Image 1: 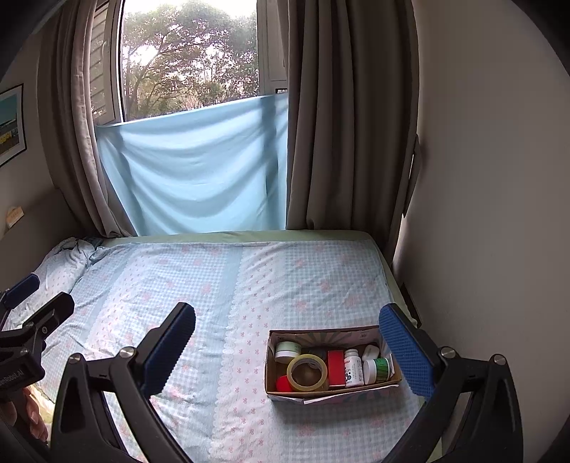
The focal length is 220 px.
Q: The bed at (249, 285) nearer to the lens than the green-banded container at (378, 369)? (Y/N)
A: N.
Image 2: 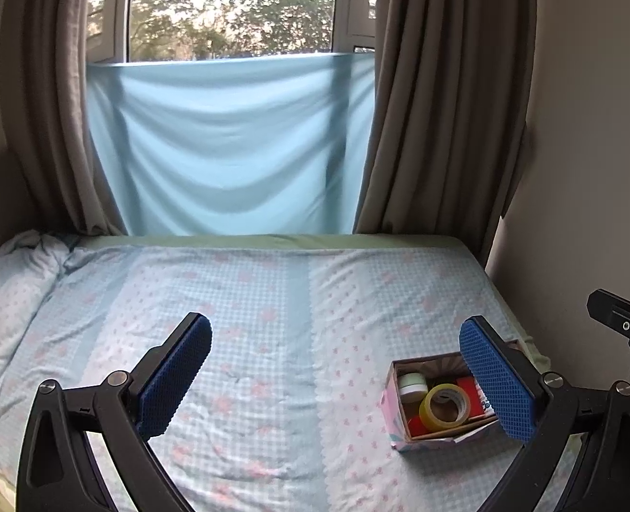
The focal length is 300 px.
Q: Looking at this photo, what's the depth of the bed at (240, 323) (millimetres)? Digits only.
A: 731
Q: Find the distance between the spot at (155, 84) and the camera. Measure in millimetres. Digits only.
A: 801
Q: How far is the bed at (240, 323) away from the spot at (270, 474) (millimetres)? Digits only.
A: 392
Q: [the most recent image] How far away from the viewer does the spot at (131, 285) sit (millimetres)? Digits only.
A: 799
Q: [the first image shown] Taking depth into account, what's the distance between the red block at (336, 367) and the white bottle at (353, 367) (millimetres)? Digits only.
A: 43
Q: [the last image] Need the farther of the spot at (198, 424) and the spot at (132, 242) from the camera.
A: spot at (132, 242)
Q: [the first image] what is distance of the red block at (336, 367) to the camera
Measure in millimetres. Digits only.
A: 464
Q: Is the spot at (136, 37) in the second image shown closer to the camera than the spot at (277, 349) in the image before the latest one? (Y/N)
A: N.
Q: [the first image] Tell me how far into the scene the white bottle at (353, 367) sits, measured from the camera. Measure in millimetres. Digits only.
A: 452
